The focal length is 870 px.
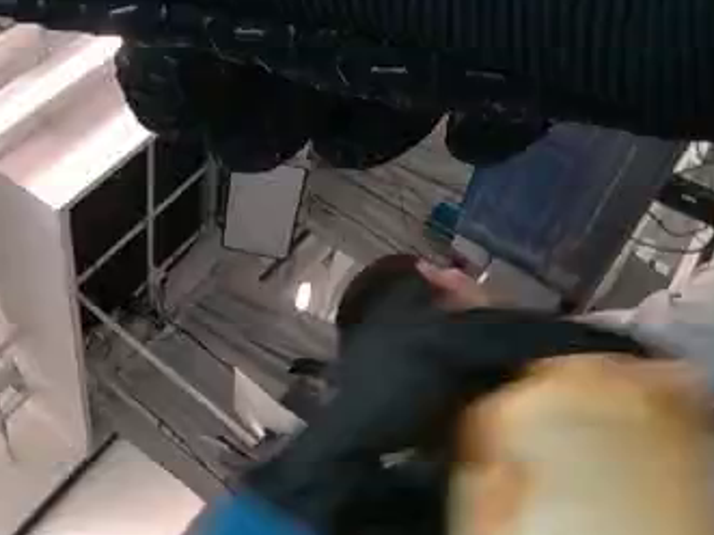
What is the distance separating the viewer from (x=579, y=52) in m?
0.07

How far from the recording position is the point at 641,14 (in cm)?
7.0

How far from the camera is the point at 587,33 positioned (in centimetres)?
7.2

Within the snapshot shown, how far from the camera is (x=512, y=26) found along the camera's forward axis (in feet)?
0.24

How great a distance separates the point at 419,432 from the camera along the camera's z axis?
0.562ft

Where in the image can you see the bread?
[598, 523]

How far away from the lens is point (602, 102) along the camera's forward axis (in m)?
0.08
